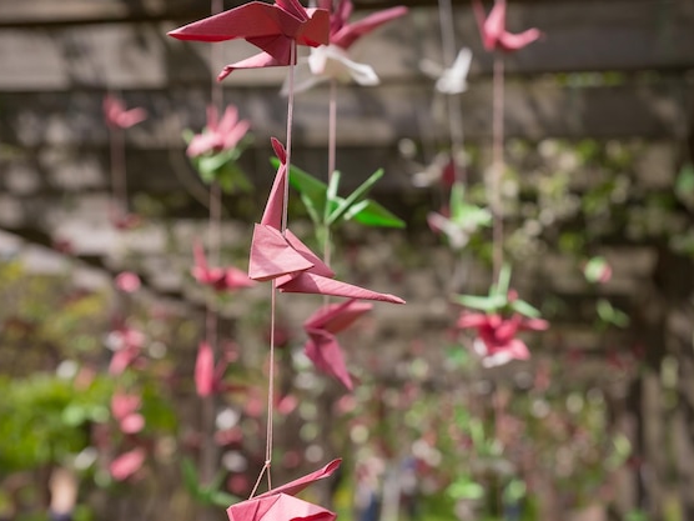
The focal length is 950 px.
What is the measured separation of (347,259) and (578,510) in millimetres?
4313

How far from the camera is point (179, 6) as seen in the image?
1.93 metres

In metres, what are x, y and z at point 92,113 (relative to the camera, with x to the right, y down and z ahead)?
(-0.90, -0.52, 3.39)

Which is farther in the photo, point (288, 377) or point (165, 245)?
point (288, 377)

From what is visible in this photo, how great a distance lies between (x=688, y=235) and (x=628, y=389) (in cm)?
285

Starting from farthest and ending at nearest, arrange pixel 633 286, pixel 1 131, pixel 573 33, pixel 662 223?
pixel 633 286 → pixel 662 223 → pixel 1 131 → pixel 573 33

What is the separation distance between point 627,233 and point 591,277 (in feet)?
8.86

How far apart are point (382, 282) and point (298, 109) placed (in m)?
2.81

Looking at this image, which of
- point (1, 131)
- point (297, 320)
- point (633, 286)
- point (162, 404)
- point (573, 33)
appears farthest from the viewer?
point (297, 320)

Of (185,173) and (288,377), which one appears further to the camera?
(288,377)

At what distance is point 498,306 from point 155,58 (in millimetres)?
1724

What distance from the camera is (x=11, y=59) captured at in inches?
113

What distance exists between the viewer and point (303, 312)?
764 cm

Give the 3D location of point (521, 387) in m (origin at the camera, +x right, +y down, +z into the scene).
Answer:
(1.72, 1.26, 9.35)

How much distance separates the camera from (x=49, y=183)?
4.06m

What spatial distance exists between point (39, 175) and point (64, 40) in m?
1.41

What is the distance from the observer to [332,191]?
0.87 metres

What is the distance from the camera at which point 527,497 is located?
1335 centimetres

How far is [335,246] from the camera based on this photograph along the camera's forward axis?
4895 mm

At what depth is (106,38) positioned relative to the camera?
2732 mm

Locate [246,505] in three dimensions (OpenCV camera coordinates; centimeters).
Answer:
(-6, 15, 59)

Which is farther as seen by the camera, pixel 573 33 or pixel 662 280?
pixel 662 280

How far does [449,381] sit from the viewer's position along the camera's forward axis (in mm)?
7894
